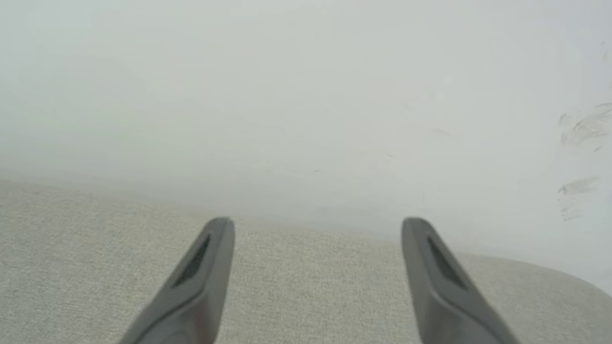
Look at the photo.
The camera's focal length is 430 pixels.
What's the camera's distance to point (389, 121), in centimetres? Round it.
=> Estimated at 58 cm.
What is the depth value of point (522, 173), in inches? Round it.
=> It's about 23 in away.
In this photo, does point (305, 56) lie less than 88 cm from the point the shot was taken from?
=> yes
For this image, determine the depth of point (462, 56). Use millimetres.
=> I'd estimate 534 mm.
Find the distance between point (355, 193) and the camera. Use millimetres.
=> About 637 mm.
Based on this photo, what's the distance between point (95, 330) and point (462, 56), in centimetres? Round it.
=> approx 49 cm
